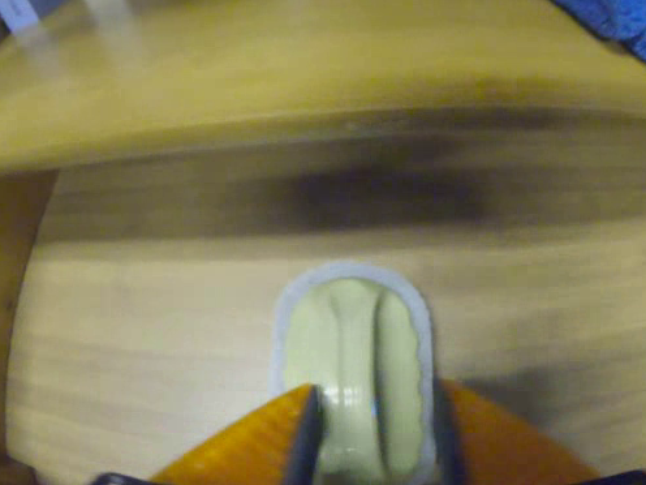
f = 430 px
Question: Which is farther out, pixel (468,436) or the wooden countertop at (268,69)?
Answer: the wooden countertop at (268,69)

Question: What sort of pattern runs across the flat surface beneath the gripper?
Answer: It has a streaky wood-grain pattern.

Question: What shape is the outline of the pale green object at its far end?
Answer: Rounded, like an arch

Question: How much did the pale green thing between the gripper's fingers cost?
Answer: Can't tell from the photo.

Question: i need the depth for pixel (616,481)
(Unit: m)
Answer: 0.058 meters

Question: How do pixel (533,283) and the pale green drawer handle at (356,377) compare, which is closer to the camera?
Answer: the pale green drawer handle at (356,377)

Question: Depth-wise, pixel (300,42) or pixel (614,145): which comes first?
Answer: pixel (300,42)

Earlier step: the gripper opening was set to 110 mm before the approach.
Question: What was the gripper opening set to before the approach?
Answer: The gripper opening was set to 110 mm.

